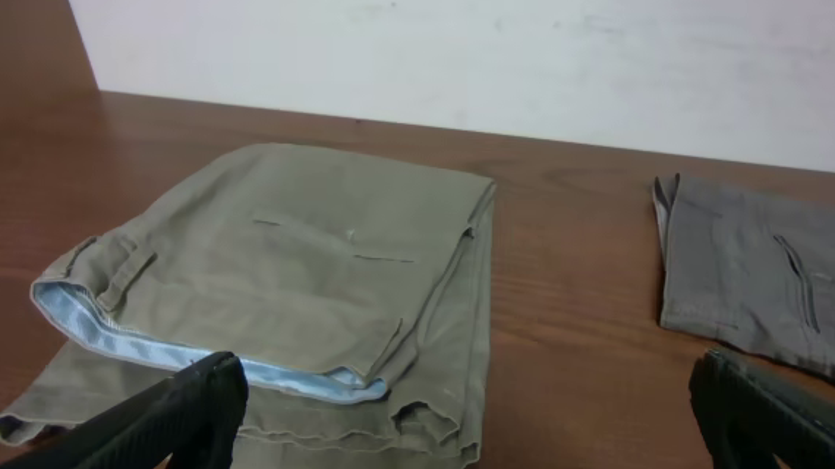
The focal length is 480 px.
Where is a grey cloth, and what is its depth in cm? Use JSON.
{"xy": [328, 241], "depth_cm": 34.8}
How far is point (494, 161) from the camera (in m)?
0.540
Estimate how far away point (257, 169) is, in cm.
39.7
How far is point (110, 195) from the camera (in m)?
0.423
